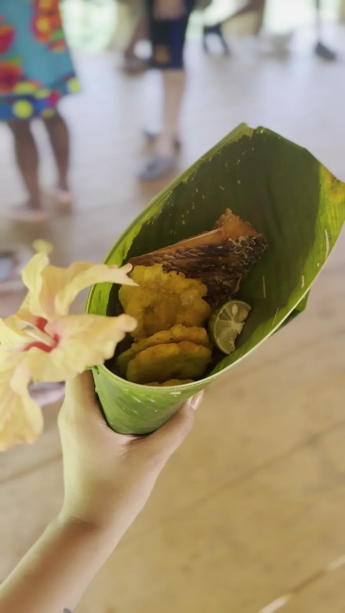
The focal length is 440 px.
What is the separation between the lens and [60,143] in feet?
4.20

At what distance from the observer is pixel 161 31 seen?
4.13 feet

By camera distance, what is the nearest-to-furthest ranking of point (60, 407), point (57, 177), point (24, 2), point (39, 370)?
point (39, 370)
point (60, 407)
point (24, 2)
point (57, 177)

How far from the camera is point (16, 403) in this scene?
0.24 m

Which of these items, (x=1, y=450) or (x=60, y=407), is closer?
(x=1, y=450)

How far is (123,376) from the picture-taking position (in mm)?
361

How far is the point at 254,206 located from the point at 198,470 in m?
0.47

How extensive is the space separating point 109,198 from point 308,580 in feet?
3.56

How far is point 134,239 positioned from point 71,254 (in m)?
0.80

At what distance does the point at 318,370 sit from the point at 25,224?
87cm

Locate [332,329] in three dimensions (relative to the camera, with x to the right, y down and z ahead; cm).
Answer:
(34, 5, 95)

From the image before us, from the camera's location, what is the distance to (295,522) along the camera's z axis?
0.67 meters

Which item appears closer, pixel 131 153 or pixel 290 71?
pixel 131 153

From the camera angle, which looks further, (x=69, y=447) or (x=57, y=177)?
(x=57, y=177)

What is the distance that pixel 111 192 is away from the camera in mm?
1369

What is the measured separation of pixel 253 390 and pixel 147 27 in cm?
115

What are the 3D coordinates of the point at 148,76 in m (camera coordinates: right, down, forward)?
(-0.10, -1.01, 1.94)

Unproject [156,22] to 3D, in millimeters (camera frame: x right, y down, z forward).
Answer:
(-46, -793, 1240)

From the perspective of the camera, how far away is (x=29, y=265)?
26cm

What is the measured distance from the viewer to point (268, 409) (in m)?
0.80

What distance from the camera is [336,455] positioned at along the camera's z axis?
29.3 inches

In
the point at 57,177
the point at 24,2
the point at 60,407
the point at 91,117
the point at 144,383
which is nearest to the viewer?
the point at 144,383

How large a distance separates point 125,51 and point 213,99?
1.55 ft
